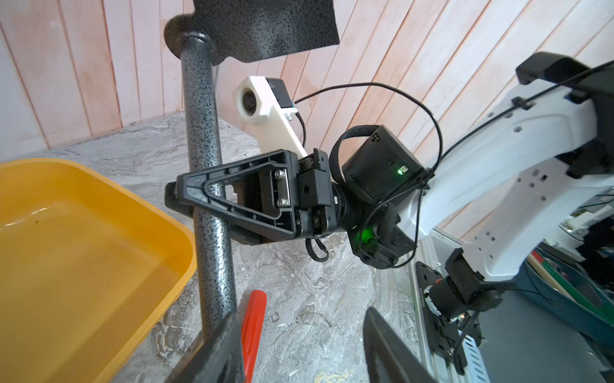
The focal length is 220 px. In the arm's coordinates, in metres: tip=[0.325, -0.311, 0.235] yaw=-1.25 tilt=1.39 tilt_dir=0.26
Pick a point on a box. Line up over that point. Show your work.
Box: pixel (83, 249)
Going straight down, the gripper lands: below the image
Offset right in the image ≈ -0.221 m
Offset up in the image ≈ 0.133 m
Image right, in the arm's axes = (cos(yaw), sin(yaw)) = (cos(-1.25), sin(-1.25)) = (0.315, -0.949)
Image up, in the arm's axes = (-sin(yaw), cos(yaw)) = (0.949, 0.315)
Move = offset right * image right + offset up * image up = -0.221 * (0.315, -0.949) + 0.133 * (0.949, 0.315) = (0.057, 0.252) m
Goal = tip + move = (0.325, -0.311) + (0.057, 0.252) = (0.382, -0.059) m
Distance to move = sqrt(0.057^2 + 0.252^2) = 0.258 m
Lined up before moving (within 0.02 m)? 0.258 >= 0.02, so no
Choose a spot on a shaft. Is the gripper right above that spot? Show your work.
Shaft: pixel (203, 116)
Going straight down, the gripper lands: below the image
Offset right in the image ≈ -0.075 m
Offset up in the image ≈ 0.090 m
Image right, in the arm's axes = (cos(yaw), sin(yaw)) = (cos(-1.25), sin(-1.25)) = (0.315, -0.949)
Image up, in the arm's axes = (-sin(yaw), cos(yaw)) = (0.949, 0.315)
Move = offset right * image right + offset up * image up = -0.075 * (0.315, -0.949) + 0.090 * (0.949, 0.315) = (0.062, 0.100) m
Goal = tip + move = (0.325, -0.311) + (0.062, 0.100) = (0.387, -0.211) m
Distance to move = sqrt(0.062^2 + 0.100^2) = 0.118 m
Lined up (within 0.02 m)? 0.118 >= 0.02, so no
